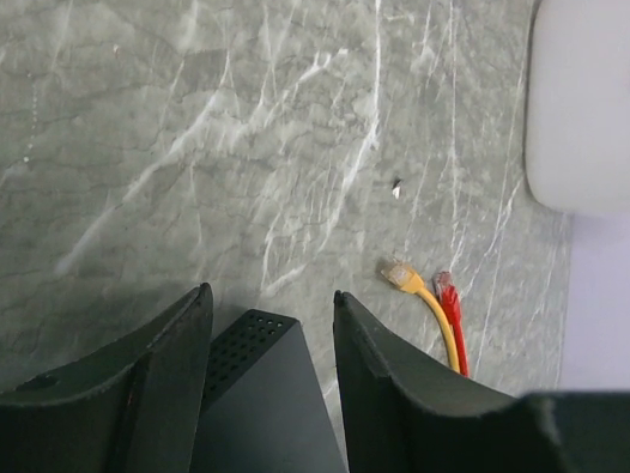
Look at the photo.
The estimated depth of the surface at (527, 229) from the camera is 0.52 m.
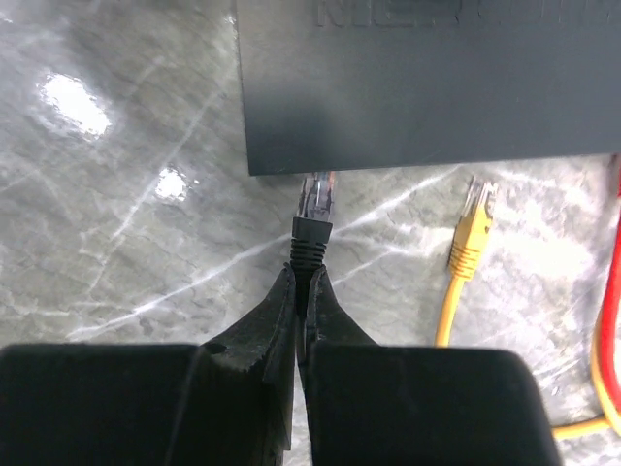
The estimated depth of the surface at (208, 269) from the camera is 0.16 m.
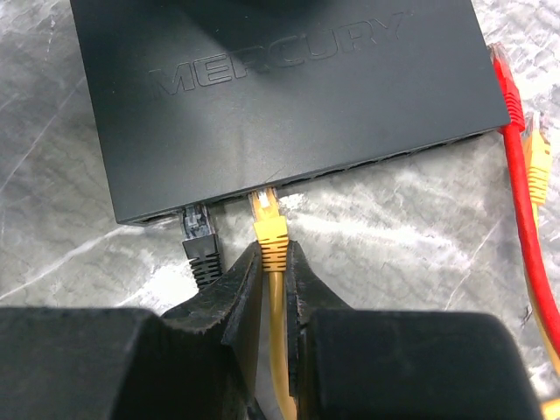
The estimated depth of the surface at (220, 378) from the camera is 0.07 m.
